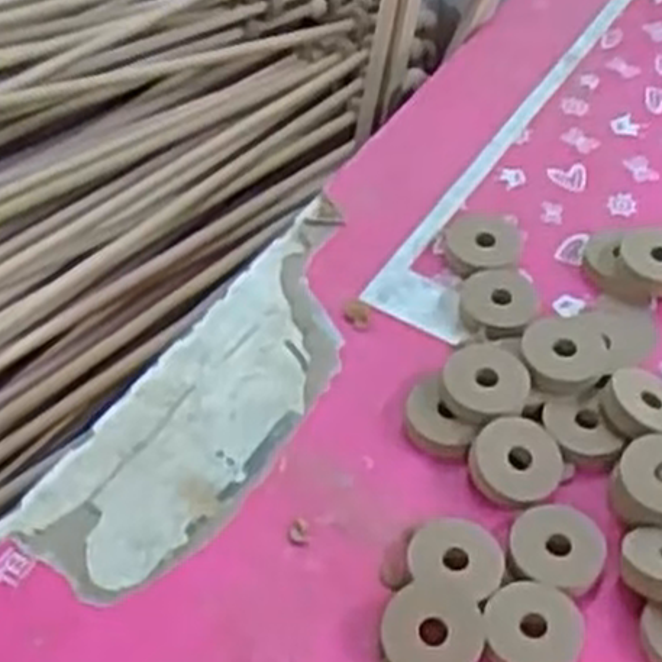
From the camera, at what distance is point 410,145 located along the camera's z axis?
1.850ft

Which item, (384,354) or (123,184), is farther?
(123,184)

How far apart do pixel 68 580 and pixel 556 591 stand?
176 millimetres

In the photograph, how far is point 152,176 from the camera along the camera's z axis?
0.808m

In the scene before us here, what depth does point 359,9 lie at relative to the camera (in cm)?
92.7

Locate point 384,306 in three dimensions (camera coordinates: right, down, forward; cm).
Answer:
(2.4, -1.1, 51.1)

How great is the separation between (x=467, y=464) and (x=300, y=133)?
448 mm

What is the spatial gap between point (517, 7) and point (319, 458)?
1.095 feet

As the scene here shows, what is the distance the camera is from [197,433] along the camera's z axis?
1.517 ft

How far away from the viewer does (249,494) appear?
44.2cm

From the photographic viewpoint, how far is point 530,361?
1.539 feet

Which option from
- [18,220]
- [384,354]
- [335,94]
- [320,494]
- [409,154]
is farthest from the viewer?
[335,94]

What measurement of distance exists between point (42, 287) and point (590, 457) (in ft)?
1.398

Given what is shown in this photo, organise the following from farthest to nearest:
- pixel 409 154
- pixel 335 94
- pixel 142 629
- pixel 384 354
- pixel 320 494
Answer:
pixel 335 94 > pixel 409 154 > pixel 384 354 > pixel 320 494 > pixel 142 629

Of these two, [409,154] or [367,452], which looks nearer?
[367,452]

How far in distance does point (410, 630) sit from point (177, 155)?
1.671 ft

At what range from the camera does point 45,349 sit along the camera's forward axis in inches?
28.74

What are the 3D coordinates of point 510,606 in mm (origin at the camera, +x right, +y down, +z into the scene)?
(63, 97, 404)

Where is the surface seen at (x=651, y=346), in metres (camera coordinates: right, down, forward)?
(0.135, 0.007, 0.485)

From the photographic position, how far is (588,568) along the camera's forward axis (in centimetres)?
41.7

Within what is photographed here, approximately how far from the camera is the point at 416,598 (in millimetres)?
402

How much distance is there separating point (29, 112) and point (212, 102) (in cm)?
13.8

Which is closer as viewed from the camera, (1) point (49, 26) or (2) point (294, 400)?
(2) point (294, 400)
